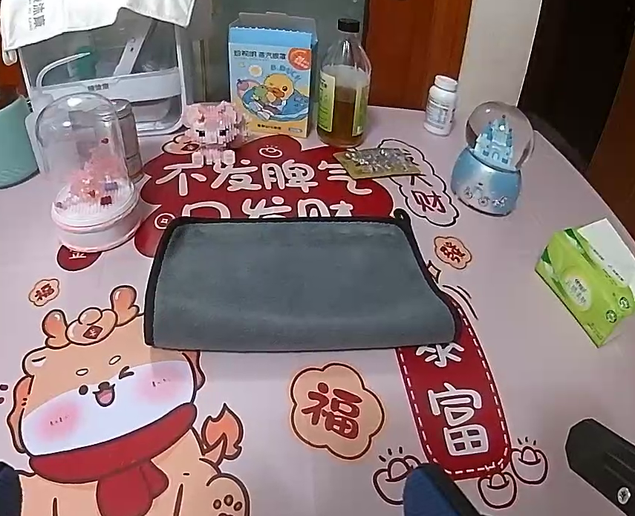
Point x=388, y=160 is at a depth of 0.683 metres.
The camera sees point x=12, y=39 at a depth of 0.491 metres.
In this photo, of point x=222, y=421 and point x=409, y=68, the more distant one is point x=409, y=68.
